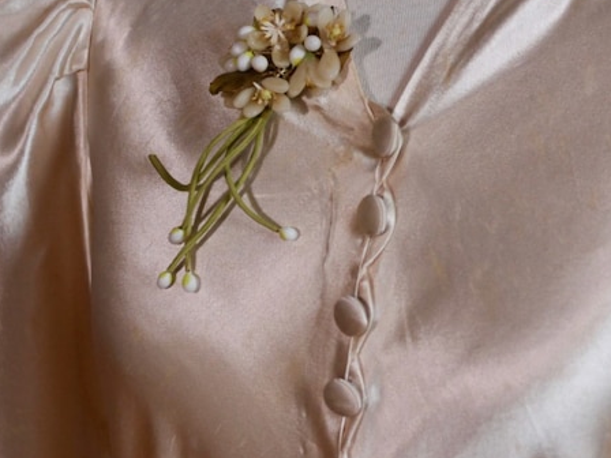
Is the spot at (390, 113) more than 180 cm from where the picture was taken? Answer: No.
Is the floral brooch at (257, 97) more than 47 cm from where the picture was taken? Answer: Yes.
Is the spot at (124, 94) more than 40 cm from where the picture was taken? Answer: Yes.
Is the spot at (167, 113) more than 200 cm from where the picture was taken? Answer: No.
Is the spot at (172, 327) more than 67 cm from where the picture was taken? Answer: Yes.
